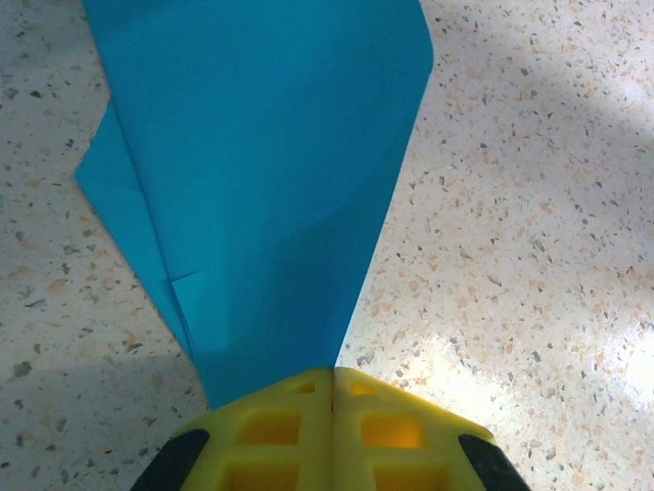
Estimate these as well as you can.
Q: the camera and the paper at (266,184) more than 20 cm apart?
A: nope
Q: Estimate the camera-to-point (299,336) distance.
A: Looks like 11.4 cm.
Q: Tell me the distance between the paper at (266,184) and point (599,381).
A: About 13.9 cm.
